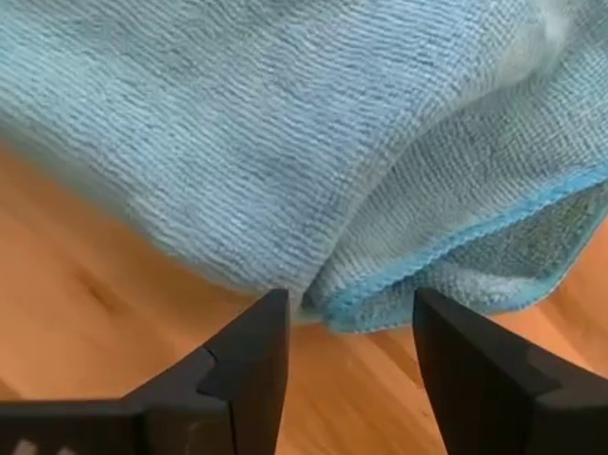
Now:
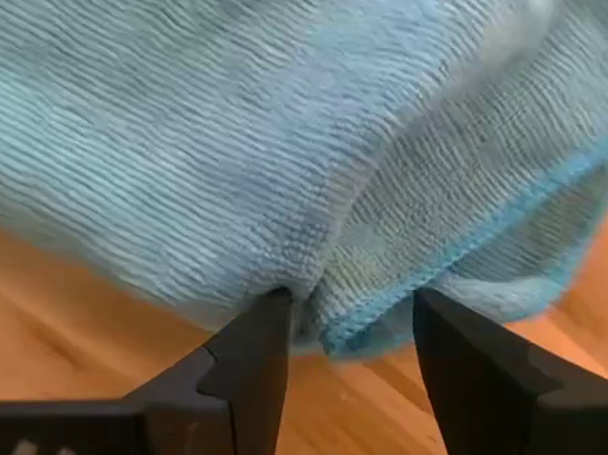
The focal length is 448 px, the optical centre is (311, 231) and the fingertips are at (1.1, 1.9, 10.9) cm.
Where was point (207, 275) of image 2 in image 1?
[233, 242]
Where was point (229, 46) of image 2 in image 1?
[273, 39]
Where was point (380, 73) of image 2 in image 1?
[409, 80]
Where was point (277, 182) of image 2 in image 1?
[306, 166]
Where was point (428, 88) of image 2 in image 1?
[449, 99]
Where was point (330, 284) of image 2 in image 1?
[333, 261]
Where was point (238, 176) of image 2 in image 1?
[271, 158]
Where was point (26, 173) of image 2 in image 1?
[85, 133]
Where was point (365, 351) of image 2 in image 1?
[363, 324]
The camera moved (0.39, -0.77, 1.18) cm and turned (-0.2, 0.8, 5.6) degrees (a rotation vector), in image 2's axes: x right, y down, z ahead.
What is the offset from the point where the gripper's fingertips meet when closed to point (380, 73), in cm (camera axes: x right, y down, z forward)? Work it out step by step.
Same point in image 1: (409, 80)
Lens distortion: small
With the camera's turn undone = (409, 80) rotated by (0.2, -0.8, -5.6) degrees = (387, 70)
Parallax in x = 387 - 380 = 7 px, too small to triangulate
Estimated depth ≈ 10.5 cm
Right of the camera = (x - centre x) · depth / focal length = (380 - 311) · 10.5 / 448 = 1.6 cm
Down from the camera = (y - centre y) · depth / focal length = (73 - 231) · 10.5 / 448 = -3.7 cm
From the fingertips = (right, down, depth) - fingertips = (1.6, -3.7, 10.5) - (1.1, 1.9, 10.9) = (0.5, -5.6, -0.4) cm
Between the fingers? no
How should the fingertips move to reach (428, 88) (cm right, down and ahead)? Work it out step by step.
Same point in image 1: (449, 99)
Lens distortion: small
With the camera's turn undone = (449, 99) rotated by (0.2, -0.8, -5.6) degrees = (429, 85)
Parallax in y = 85 - 88 = -3 px, too small to triangulate
Estimated depth ≈ 10.5 cm
Right of the camera = (x - centre x) · depth / focal length = (428 - 311) · 10.5 / 448 = 2.7 cm
Down from the camera = (y - centre y) · depth / focal length = (88 - 231) · 10.5 / 448 = -3.4 cm
From the fingertips = (right, down, depth) - fingertips = (2.7, -3.4, 10.5) - (1.1, 1.9, 10.9) = (1.6, -5.3, -0.4) cm
Between the fingers? no
